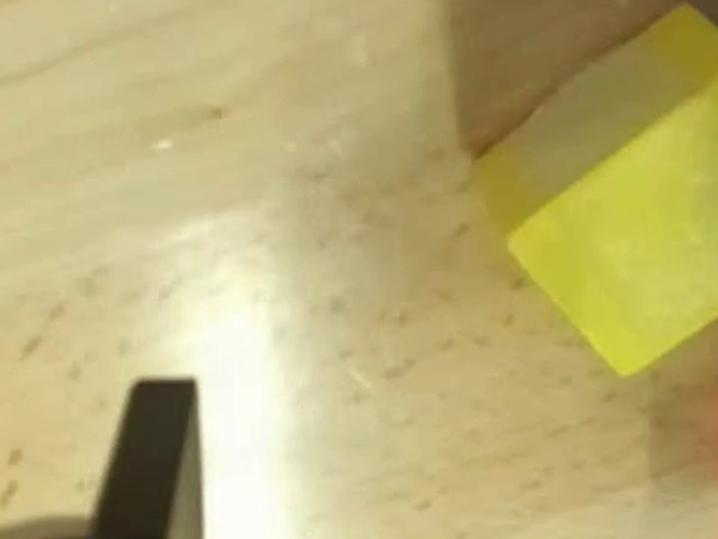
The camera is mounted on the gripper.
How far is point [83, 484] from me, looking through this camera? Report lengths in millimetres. 228mm
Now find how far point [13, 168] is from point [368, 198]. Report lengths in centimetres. 5.3cm
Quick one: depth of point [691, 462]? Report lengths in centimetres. 25.3cm
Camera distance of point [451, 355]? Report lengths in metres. 0.229m
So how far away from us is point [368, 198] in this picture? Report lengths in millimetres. 210mm
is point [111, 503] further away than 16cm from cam No
